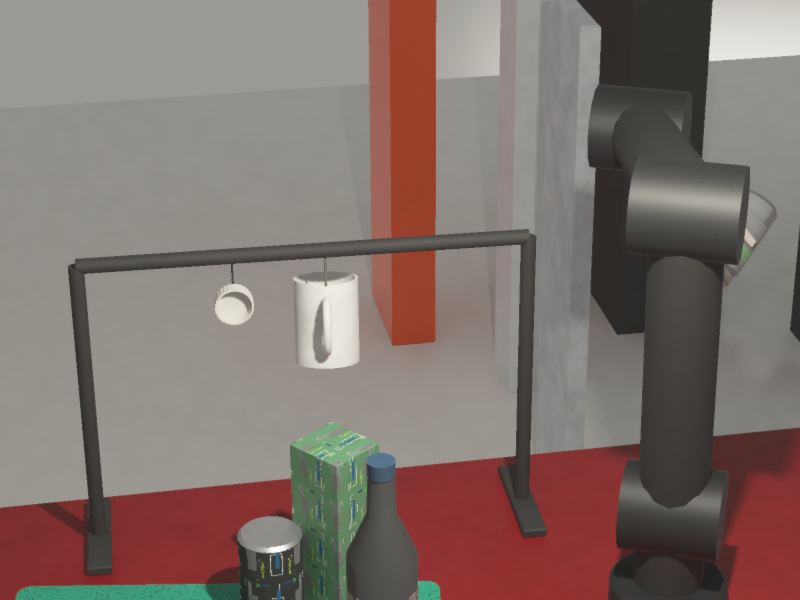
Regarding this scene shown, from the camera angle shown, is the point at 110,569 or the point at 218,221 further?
the point at 218,221

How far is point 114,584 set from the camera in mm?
2298

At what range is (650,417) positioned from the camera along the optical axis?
2.107 meters

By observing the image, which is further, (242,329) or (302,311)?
(242,329)

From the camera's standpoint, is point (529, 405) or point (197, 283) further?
point (197, 283)

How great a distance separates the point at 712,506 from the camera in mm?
2140

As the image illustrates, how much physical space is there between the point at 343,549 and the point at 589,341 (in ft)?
8.927

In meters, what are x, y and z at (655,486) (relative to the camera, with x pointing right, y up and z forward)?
(0.285, -0.208, 2.144)

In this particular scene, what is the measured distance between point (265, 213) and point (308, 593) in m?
3.410

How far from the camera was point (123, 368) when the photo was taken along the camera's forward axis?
15.527 ft

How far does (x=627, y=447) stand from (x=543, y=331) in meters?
1.352

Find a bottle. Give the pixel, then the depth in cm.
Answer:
(381,542), 197.9 cm

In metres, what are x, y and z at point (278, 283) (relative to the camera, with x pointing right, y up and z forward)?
(-0.327, 0.044, 5.166)

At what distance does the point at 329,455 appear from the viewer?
2155 mm

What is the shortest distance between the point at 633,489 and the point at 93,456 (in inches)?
25.73

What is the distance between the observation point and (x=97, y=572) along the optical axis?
2.311 m

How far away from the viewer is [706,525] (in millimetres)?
2140

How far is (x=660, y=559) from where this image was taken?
218.6 cm

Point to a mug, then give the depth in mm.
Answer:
(326, 319), 2253 mm
